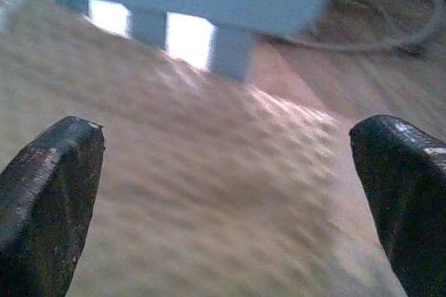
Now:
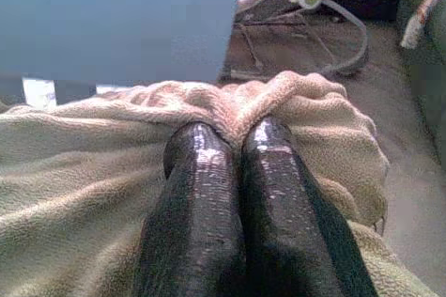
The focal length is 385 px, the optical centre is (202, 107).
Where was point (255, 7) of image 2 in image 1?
out of view
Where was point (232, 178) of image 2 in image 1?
on the gripper
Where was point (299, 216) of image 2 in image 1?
on the gripper
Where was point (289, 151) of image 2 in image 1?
on the gripper
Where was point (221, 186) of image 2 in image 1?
moved
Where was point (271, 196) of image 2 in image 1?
on the gripper
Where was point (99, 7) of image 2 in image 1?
out of view
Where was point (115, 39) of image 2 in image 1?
out of view
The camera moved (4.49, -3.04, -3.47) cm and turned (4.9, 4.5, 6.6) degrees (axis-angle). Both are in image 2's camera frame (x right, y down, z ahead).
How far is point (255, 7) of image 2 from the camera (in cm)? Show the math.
In image 1: out of view, so can't triangulate
Depth by eye ≈ 117.6 cm
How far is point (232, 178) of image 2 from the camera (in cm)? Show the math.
In image 1: it moves with the camera, so can't triangulate
Depth by eye ≈ 7.0 cm
